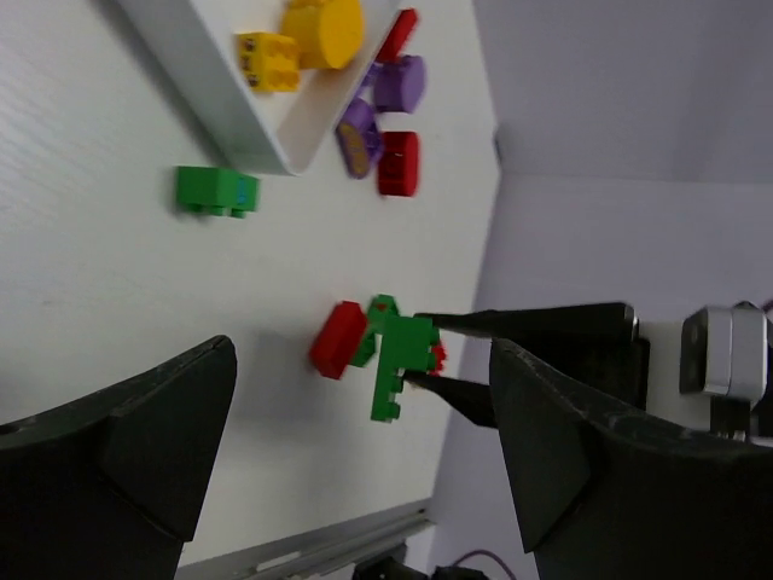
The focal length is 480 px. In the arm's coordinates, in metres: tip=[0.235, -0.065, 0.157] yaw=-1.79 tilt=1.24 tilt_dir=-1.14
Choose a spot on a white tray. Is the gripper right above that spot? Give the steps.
White tray: at (267, 133)
Where the gripper would land: (59, 296)
Gap right in the image ≈ 0.093 m
Gap up in the image ≈ 0.071 m
Image right, in the arm's axes = (cos(yaw), sin(yaw)) = (cos(-1.79), sin(-1.79)) = (-0.217, -0.976)
Image up, in the arm's axes = (-sin(yaw), cos(yaw)) = (0.976, -0.217)
Move = gap right × image right + gap up × image up = 0.093 × (-0.217, -0.976) + 0.071 × (0.976, -0.217) = (0.049, -0.106) m
Target = tip + move = (0.235, -0.065) + (0.049, -0.106) = (0.284, -0.171) m
Distance to move = √(0.049² + (-0.106)²) = 0.117 m
Lined up (within 0.02 m)? 0.117 ≥ 0.02, so no
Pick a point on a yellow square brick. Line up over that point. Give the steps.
Yellow square brick: at (269, 57)
Where the gripper would land: (59, 296)
Gap right in the image ≈ 0.126 m
Gap up in the image ≈ 0.116 m
Image right, in the arm's axes = (cos(yaw), sin(yaw)) = (cos(-1.79), sin(-1.79)) = (-0.217, -0.976)
Image up, in the arm's axes = (-sin(yaw), cos(yaw)) = (0.976, -0.217)
Move = gap right × image right + gap up × image up = 0.126 × (-0.217, -0.976) + 0.116 × (0.976, -0.217) = (0.086, -0.148) m
Target = tip + move = (0.235, -0.065) + (0.086, -0.148) = (0.321, -0.213) m
Distance to move = √(0.086² + (-0.148)²) = 0.171 m
Lined up to begin with (within 0.02 m)? 0.171 ≥ 0.02, so no
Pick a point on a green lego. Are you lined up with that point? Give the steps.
Green lego: at (208, 190)
Where the gripper would land: (59, 296)
Gap right in the image ≈ 0.068 m
Gap up in the image ≈ 0.043 m
Image right, in the arm's axes = (cos(yaw), sin(yaw)) = (cos(-1.79), sin(-1.79)) = (-0.217, -0.976)
Image up, in the arm's axes = (-sin(yaw), cos(yaw)) = (0.976, -0.217)
Move = gap right × image right + gap up × image up = 0.068 × (-0.217, -0.976) + 0.043 × (0.976, -0.217) = (0.027, -0.076) m
Target = tip + move = (0.235, -0.065) + (0.027, -0.076) = (0.262, -0.141) m
Distance to move = √(0.027² + (-0.076)²) = 0.081 m
Lined up (within 0.02 m)? 0.081 ≥ 0.02, so no
